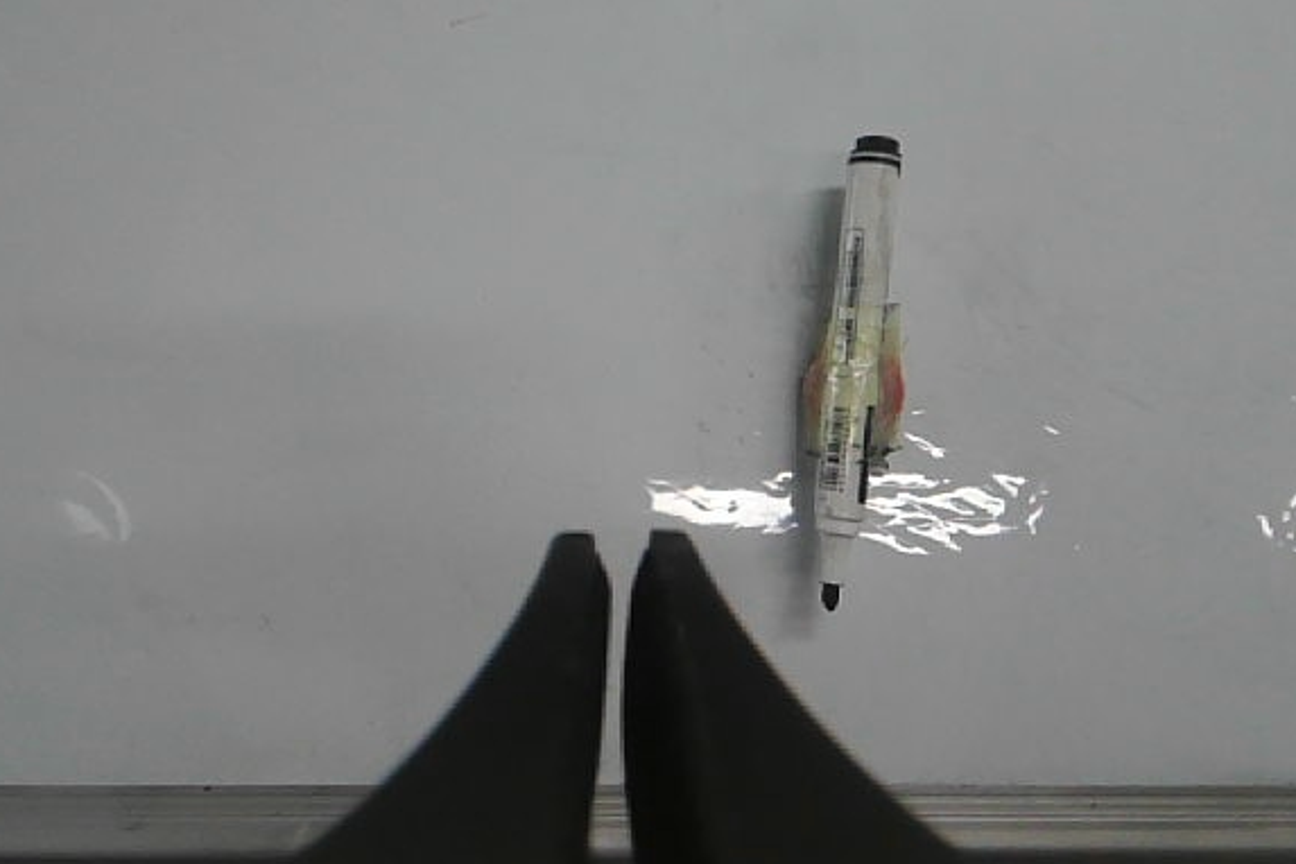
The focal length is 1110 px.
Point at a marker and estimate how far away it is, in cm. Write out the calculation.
Location: (853, 381)
Edges: (850, 155), (857, 532)
Span in the image = √((857 − 850)² + (532 − 155)²) = 377 px
Physical span ≈ 10.8 cm
Distance = focal length × physical span / span in the image = 1110 × 10.8 / 377 = 31.8 cm
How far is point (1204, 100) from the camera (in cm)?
35.4
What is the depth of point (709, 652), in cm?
8.8
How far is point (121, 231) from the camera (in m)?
0.342
